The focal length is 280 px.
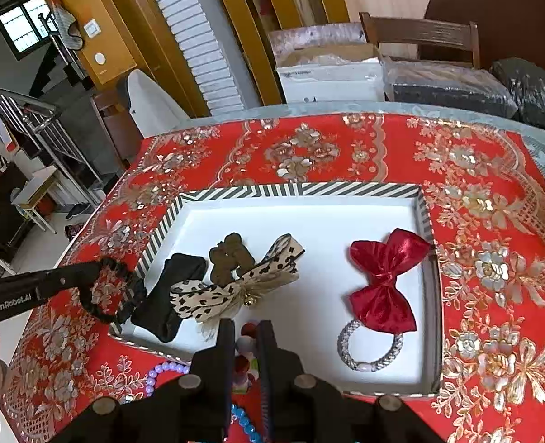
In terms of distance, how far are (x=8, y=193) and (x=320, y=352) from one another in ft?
12.081

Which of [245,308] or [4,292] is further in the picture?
[245,308]

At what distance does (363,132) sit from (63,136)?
92.10 inches

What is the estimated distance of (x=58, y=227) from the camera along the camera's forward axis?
2.183m

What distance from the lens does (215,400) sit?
63 millimetres

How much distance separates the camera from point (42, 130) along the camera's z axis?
4.956 ft

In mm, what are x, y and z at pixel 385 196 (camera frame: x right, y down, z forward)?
(136, -33, 314)

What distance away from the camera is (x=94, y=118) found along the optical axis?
7.848 feet

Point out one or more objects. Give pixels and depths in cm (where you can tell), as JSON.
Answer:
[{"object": "silver bracelet", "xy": [371, 347]}, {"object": "blue bead bracelet", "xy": [247, 435]}, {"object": "striped tray", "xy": [299, 190], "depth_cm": 34.3}, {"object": "black scrunchie", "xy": [113, 291], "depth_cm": 34.5}]

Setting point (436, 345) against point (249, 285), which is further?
point (249, 285)

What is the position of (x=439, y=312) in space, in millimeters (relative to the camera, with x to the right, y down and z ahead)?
(143, 70, 194)

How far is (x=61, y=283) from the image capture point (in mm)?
162

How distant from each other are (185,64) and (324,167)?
99.9 centimetres

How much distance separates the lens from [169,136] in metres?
0.631

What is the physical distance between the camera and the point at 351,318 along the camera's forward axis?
0.243 m

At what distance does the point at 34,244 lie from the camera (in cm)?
215.4

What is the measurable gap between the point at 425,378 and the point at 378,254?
0.128 metres

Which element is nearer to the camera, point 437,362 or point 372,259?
point 437,362
